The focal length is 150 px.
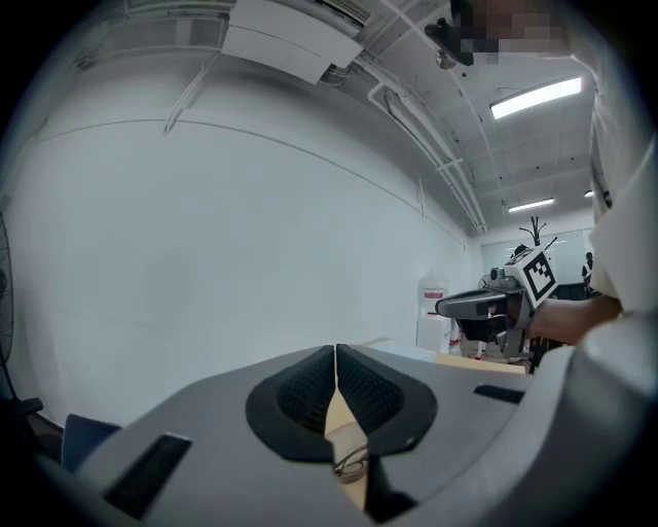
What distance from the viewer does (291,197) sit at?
87.7cm

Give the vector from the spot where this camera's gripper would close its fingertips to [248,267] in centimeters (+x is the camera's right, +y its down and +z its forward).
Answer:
(-41.9, -3.6, 61.2)

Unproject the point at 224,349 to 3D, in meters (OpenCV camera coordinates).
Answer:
(-0.514, 0.417, 0.612)

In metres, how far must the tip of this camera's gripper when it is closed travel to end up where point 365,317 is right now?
1.083

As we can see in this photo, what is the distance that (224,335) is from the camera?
62.4 centimetres

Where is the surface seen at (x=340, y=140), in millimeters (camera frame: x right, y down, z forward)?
(90, -1086, 1157)

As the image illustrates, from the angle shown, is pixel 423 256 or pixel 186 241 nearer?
pixel 186 241

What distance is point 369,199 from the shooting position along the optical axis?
4.124ft

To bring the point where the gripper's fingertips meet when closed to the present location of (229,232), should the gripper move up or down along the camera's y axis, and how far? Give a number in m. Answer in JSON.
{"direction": "up", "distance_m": 0.210}

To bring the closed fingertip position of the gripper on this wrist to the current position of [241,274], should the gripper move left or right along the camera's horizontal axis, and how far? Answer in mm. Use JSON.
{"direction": "left", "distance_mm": 447}

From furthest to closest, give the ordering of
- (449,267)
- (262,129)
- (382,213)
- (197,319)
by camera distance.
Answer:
(449,267)
(382,213)
(262,129)
(197,319)

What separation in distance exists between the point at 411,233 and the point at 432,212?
2.802ft

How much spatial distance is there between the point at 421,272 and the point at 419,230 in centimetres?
51.5

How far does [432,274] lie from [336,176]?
135.5 centimetres

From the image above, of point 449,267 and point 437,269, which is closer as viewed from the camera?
point 437,269

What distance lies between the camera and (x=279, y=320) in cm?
77.7

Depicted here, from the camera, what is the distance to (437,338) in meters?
1.304

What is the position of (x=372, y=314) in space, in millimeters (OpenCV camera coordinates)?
(325, 393, 1146)

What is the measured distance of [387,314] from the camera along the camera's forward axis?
1.240m

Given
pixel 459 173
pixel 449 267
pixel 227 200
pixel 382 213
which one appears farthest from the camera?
pixel 449 267

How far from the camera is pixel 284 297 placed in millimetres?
805

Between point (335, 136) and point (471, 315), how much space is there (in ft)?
5.025

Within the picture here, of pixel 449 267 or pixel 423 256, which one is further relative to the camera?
pixel 449 267

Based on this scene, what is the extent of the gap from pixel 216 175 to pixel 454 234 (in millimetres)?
3665

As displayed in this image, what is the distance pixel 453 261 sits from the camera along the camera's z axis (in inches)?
94.76

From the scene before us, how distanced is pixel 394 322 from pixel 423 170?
239.0 cm

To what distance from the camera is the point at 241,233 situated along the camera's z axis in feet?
2.342
